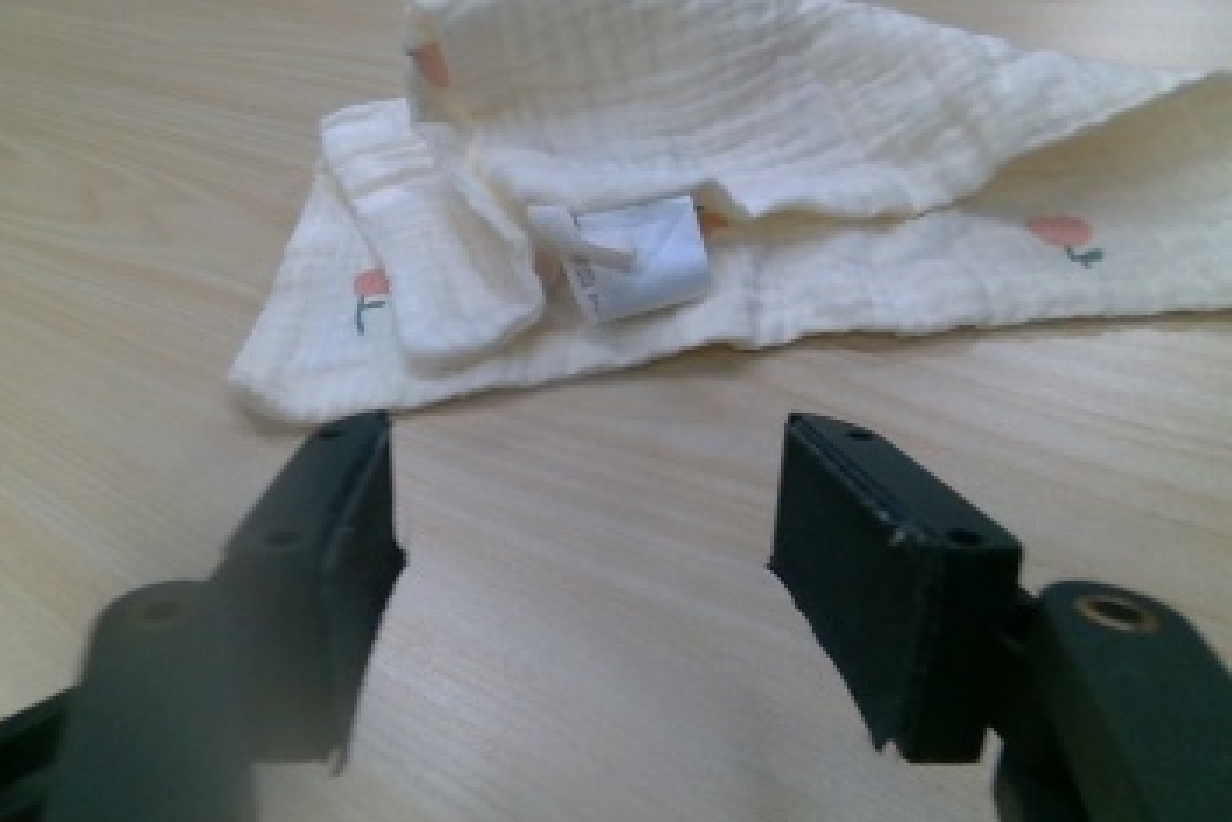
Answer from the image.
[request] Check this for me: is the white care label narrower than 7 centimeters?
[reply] yes
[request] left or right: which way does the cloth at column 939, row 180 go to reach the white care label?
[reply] left
